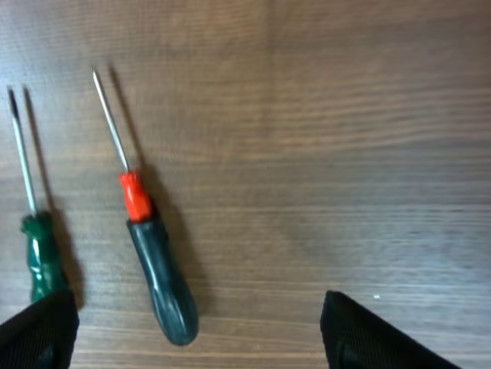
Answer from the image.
**Question:** If you walked around to the far side and faced the camera, would the black-handled screwdriver near column 175, row 308 be on your right or left relative to the green-handled screwdriver near column 43, row 259?
1: left
2: right
**Answer:** 1

**Question:** After a horizontal flip of the picture, would the green-handled screwdriver near column 43, row 259 sit further to the left or right than the black-handled screwdriver near column 175, row 308?
1: left
2: right
**Answer:** 2

